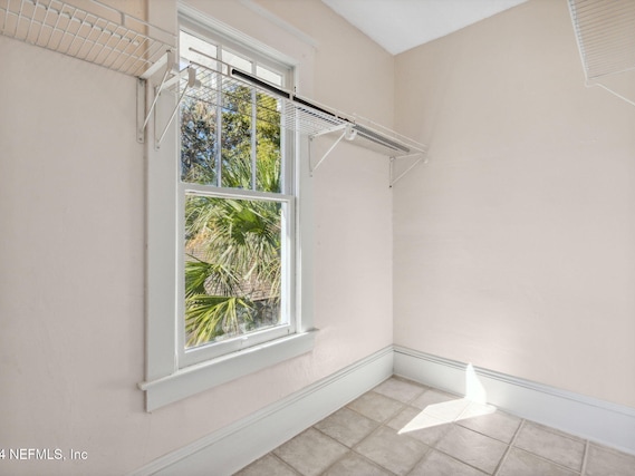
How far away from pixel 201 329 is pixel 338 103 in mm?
1523

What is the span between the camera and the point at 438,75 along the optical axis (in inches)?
94.3

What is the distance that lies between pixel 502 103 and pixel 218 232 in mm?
1875

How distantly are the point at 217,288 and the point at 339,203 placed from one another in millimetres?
927

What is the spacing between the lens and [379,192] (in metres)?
2.49

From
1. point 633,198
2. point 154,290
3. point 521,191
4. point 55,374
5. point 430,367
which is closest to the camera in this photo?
point 55,374

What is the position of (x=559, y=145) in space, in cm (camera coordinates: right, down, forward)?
(136, -52, 192)

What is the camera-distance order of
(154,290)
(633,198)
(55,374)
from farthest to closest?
(633,198) → (154,290) → (55,374)

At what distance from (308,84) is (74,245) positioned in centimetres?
140

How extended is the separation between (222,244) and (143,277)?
40 centimetres

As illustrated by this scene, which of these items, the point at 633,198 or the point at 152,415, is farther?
the point at 633,198

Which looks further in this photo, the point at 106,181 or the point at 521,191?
the point at 521,191

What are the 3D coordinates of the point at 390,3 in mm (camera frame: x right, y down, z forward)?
(431, -1391, 2046)

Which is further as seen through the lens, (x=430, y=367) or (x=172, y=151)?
(x=430, y=367)

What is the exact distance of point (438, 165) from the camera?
239 cm

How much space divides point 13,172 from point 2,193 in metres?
0.07

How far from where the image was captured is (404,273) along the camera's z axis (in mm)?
2563

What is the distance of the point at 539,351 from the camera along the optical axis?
1993 mm

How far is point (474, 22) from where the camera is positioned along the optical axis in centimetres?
224

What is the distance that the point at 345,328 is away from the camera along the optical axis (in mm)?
2201

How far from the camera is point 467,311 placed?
2274 millimetres

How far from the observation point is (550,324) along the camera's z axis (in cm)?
195

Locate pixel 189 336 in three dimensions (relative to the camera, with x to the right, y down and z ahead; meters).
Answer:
(-0.55, 0.42, 1.49)
